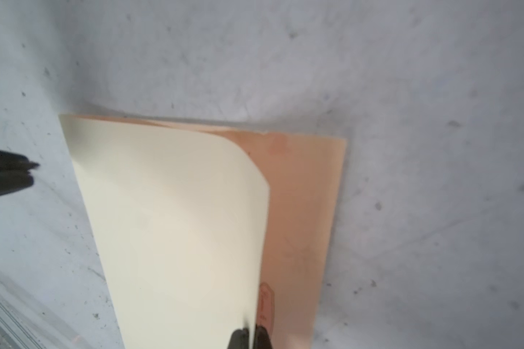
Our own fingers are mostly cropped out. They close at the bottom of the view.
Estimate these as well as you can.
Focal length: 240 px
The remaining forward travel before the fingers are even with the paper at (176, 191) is 2 centimetres.
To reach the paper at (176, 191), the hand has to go left.
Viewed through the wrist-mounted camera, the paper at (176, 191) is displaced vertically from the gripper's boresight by 5 centimetres up.
